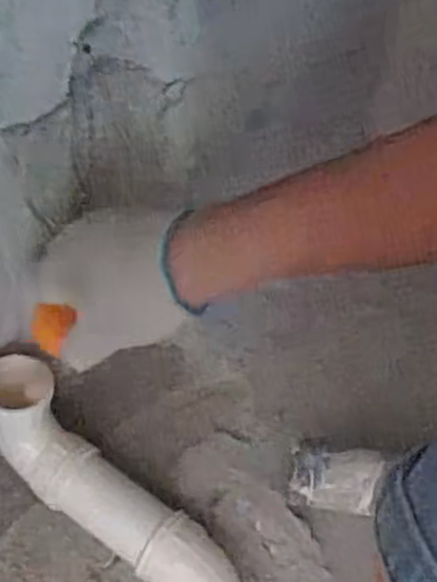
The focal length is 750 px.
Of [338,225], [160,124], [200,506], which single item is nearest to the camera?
[338,225]

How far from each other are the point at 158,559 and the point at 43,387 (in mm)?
152

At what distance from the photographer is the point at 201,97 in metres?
0.528

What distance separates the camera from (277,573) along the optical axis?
57.1 centimetres

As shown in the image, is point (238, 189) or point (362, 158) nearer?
point (362, 158)

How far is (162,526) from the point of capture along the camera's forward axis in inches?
21.21

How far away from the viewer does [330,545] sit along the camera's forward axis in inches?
22.73

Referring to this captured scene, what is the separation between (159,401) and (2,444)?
6.35 inches

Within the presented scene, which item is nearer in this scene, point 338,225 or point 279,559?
point 338,225

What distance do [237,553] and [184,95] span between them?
1.143 ft

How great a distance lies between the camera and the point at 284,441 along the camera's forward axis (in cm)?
64.0

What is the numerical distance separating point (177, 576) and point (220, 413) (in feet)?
0.580

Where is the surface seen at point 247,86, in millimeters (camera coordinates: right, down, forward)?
(20, -147, 543)

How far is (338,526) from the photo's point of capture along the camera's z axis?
23.00 inches

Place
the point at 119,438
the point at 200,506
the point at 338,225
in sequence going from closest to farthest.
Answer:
1. the point at 338,225
2. the point at 200,506
3. the point at 119,438

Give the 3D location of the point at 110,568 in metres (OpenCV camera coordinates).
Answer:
(-0.084, 0.215, 0.573)

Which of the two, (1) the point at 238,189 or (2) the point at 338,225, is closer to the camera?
(2) the point at 338,225

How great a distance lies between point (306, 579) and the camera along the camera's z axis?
56.6 centimetres

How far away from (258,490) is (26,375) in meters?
0.207

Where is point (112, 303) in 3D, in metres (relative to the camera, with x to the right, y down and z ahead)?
(-0.062, 0.007, 0.434)

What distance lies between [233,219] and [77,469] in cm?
26.2

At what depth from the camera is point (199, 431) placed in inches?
26.76

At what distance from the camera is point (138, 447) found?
2.229ft
